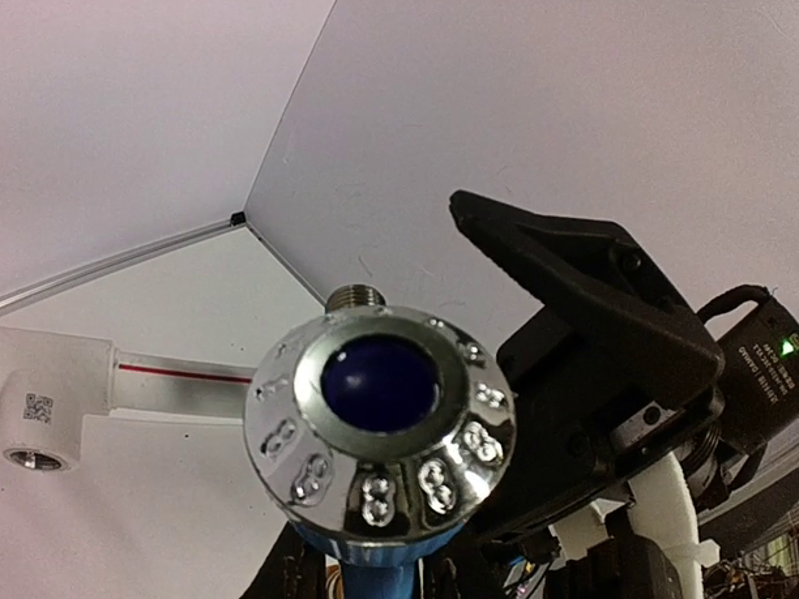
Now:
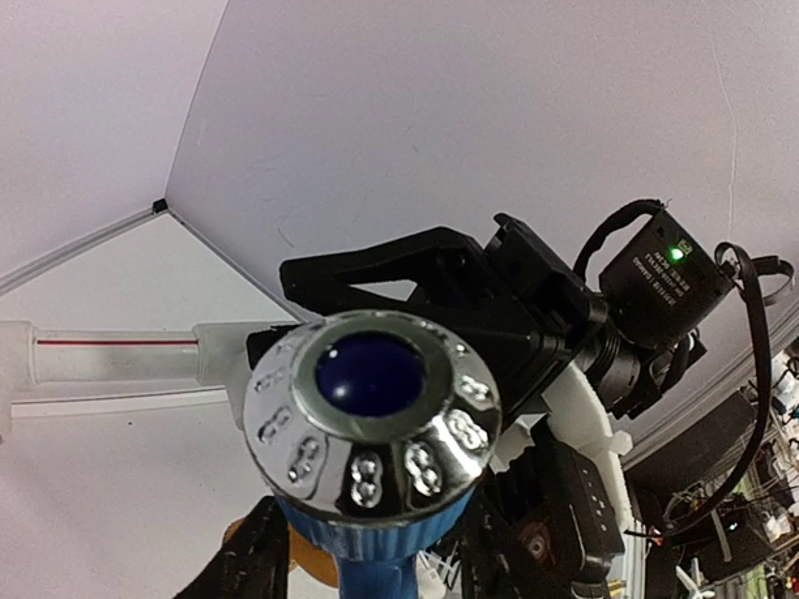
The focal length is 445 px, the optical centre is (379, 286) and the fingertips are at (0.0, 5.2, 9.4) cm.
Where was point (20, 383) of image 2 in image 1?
[94, 407]
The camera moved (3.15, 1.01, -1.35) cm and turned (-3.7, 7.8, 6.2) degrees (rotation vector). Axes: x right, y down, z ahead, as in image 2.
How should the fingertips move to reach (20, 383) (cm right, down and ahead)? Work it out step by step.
Same point in image 1: (94, 407)
Lens distortion: large, but it mostly cancels out here
Without the rotation = (94, 407) rotated by (3.7, -7.8, -6.2) degrees = (22, 423)
Disparity in y = 423 - 383 = 40 px
Pixels from centre = 423 - 286 = 137 px
Depth = (focal length * move down - pixels from centre * move ahead) / disparity = (445 * 1.01 - 137 * (-1.35)) / 40 = (449.45 - (-184.95)) / 40 = 634.4 / 40 = 15.9 cm
Right of the camera ~ -17.0 cm
Down from the camera ~ 4.5 cm
From the fingertips = (right, down, depth) - fingertips = (-17.0, 4.5, 15.9) - (0.0, 5.2, 9.4) = (-17.0, -0.7, 6.5) cm
If I closed now, would that point be between the fingertips? no
